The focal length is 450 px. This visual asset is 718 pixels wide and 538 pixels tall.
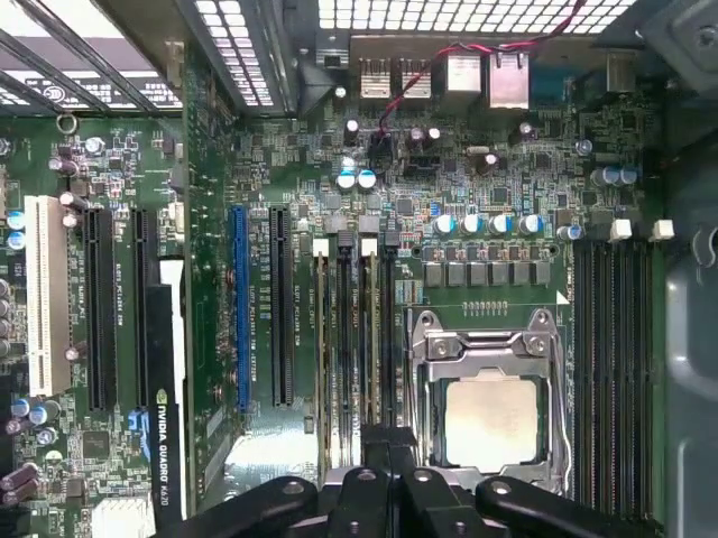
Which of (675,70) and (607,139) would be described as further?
(607,139)

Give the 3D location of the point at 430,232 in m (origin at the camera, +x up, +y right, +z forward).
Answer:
(0.020, 0.034, 0.210)

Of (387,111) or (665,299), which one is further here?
(665,299)

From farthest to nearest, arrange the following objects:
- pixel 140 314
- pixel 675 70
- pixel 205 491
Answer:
pixel 140 314 > pixel 675 70 > pixel 205 491

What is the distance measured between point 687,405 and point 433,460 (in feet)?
0.404

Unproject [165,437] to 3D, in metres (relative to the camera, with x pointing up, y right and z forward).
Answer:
(-0.050, -0.059, 0.136)

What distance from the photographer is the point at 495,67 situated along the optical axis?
0.181m

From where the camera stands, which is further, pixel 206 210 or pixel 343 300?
pixel 343 300

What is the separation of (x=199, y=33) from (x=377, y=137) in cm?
8.3

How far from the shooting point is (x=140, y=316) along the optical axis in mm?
199

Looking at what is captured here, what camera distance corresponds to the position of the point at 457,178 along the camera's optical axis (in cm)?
21.0

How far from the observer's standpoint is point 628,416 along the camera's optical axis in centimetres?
21.3

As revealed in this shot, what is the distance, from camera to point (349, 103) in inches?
8.11

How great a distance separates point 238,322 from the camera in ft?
0.642

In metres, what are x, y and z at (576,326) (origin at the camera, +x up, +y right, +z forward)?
(-0.025, 0.106, 0.214)

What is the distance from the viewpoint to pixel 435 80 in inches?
7.58

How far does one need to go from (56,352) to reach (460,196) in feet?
0.635

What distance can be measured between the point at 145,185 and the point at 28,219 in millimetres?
48

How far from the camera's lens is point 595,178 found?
8.36 inches

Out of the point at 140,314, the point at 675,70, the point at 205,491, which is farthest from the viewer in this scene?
the point at 140,314

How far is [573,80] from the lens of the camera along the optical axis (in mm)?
207

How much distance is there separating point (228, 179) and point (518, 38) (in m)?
0.130

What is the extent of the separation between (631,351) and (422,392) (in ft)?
0.343
